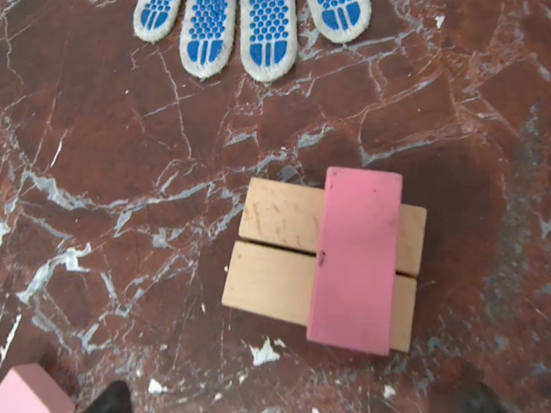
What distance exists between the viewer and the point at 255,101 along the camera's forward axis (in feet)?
0.671

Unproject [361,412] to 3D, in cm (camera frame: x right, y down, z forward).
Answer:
(3.4, 7.4, 16.7)

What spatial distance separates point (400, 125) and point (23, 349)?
20.2 cm

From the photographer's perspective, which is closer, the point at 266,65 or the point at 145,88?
the point at 266,65

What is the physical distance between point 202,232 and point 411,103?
0.371ft

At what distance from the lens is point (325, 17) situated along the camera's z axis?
7.82 inches

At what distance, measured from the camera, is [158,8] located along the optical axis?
0.739ft

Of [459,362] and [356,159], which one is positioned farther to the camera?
[356,159]

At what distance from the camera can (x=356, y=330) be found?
0.146 m

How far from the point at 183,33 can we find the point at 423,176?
0.468ft

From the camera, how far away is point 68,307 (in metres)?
0.205

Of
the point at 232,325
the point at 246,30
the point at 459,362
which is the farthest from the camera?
the point at 246,30

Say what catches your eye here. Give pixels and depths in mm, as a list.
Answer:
- pink block [358, 260]: 150 mm

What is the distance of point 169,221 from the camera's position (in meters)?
0.202

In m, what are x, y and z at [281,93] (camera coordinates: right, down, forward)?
(0.003, -0.054, 0.202)

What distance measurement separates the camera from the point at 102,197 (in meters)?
0.213

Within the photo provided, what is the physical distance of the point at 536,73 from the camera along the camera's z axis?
176 millimetres

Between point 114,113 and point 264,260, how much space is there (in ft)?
0.385
